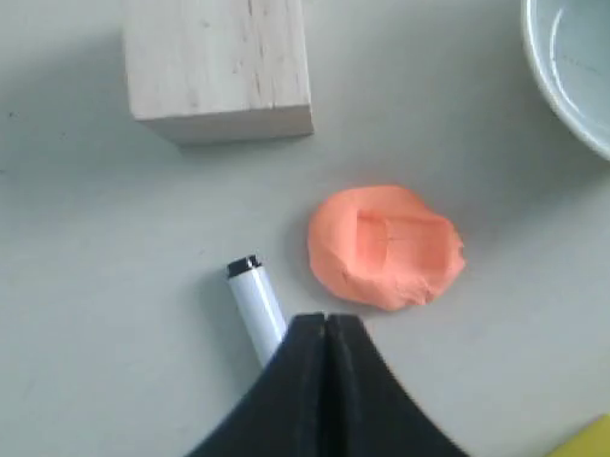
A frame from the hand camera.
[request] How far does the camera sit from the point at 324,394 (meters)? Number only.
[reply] 0.099
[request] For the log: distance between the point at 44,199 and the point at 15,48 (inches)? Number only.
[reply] 2.6
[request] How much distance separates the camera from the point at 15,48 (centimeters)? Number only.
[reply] 26.0
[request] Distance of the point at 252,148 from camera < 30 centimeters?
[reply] yes
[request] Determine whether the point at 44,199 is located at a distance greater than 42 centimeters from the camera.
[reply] no
